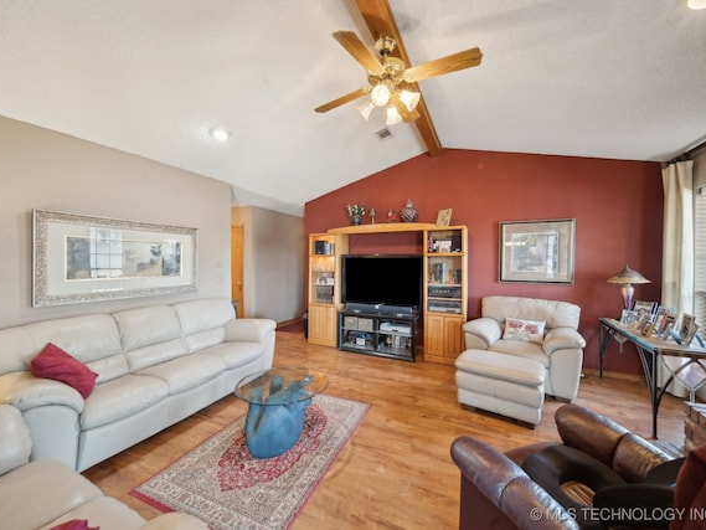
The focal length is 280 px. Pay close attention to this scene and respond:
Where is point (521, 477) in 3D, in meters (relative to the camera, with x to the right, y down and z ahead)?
(0.61, 0.77, 1.00)

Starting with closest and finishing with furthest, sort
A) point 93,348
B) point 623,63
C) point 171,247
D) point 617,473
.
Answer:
point 617,473
point 623,63
point 93,348
point 171,247

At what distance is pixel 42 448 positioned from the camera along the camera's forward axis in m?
1.60

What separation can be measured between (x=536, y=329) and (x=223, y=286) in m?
3.90

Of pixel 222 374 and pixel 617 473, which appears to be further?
pixel 222 374

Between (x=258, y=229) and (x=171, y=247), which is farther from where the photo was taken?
(x=258, y=229)

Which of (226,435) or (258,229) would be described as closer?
(226,435)

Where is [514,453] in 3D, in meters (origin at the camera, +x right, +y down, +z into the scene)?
(0.80, 0.94, 1.38)

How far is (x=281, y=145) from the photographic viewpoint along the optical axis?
10.5 ft

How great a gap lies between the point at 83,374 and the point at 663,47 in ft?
13.6

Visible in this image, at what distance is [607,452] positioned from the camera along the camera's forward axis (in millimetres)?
1261

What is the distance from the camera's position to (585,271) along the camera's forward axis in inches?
131

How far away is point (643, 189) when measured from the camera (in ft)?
10.1

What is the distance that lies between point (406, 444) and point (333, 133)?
10.2ft

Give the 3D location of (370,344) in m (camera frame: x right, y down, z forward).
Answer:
(0.27, 1.21, 4.26)

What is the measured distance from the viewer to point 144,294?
2.93m

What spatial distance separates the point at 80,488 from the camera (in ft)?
3.96

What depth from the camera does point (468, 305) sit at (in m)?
3.92

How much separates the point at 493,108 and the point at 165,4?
264cm

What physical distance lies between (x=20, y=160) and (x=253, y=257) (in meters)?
3.37

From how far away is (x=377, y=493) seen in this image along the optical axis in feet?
5.52

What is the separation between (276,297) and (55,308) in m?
3.68

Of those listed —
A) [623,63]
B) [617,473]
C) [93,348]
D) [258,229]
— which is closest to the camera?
[617,473]
